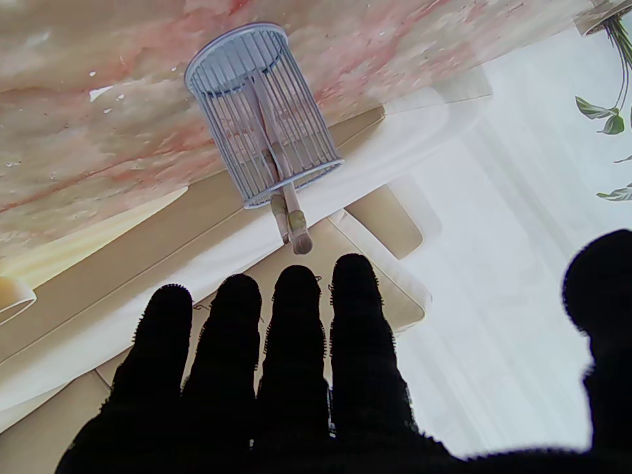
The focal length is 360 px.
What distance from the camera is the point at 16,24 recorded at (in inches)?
5.50

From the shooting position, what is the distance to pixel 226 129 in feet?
0.825

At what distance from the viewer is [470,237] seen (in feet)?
2.195

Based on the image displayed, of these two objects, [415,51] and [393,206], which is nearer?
[415,51]

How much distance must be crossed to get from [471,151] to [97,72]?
0.680 m

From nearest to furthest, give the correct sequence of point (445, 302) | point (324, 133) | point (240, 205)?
point (324, 133) → point (240, 205) → point (445, 302)

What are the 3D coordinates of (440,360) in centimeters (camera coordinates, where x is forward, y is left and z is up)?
(60.0, -20.1, -20.1)

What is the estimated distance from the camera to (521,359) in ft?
2.125

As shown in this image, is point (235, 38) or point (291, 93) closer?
point (235, 38)

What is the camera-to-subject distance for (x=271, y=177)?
23.6cm

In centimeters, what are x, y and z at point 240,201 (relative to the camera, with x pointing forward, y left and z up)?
(55.4, 11.8, 5.5)

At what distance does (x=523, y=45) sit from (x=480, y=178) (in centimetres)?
28.9

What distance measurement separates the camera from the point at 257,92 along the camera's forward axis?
266 mm

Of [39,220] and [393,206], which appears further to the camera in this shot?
[393,206]

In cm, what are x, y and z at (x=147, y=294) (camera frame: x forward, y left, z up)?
(48.4, 23.4, -8.0)

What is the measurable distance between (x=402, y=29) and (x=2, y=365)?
60.2cm

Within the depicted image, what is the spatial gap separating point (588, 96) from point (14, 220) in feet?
3.622

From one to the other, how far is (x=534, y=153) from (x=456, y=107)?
196mm

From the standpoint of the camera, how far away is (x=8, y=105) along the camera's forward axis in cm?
18.2

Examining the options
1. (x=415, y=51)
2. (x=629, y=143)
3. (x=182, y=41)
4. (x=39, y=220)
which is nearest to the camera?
(x=182, y=41)

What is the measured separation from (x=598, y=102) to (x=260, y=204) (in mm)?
968

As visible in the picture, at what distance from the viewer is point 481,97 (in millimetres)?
767

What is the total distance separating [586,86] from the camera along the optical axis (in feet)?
2.832
